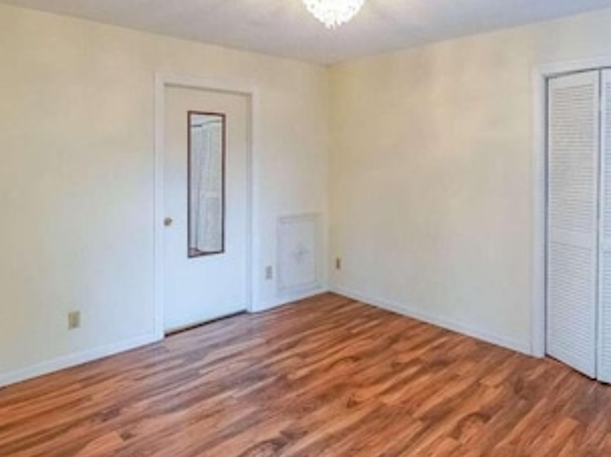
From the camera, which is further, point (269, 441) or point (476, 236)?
point (476, 236)

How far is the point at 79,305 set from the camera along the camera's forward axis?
351 centimetres

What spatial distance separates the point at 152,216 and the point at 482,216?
261 cm

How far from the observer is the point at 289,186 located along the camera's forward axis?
4602mm

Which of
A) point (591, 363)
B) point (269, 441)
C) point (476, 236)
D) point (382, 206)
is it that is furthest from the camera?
point (382, 206)

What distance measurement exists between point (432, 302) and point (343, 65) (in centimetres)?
248

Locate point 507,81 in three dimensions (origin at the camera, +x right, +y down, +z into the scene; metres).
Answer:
(1.54, -1.12, 3.20)

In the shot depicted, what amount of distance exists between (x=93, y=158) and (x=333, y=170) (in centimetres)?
232

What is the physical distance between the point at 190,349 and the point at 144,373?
0.43 m

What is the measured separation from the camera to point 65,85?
3221mm

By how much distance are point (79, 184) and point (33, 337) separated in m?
1.04

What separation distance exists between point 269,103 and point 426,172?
63.9 inches

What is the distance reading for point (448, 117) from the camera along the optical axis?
3.65 m

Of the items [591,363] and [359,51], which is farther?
[359,51]

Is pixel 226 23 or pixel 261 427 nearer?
pixel 261 427

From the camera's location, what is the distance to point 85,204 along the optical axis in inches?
135

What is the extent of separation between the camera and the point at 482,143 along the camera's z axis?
3.44 meters

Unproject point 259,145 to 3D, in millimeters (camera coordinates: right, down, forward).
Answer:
(-403, -813, 4303)

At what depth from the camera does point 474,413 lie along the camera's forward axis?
2.71m

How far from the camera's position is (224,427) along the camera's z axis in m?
2.70

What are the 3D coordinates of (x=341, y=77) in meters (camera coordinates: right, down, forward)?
(0.41, -1.60, 4.57)

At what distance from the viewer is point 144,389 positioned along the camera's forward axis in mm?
3154

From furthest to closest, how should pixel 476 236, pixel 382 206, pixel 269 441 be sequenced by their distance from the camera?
pixel 382 206
pixel 476 236
pixel 269 441
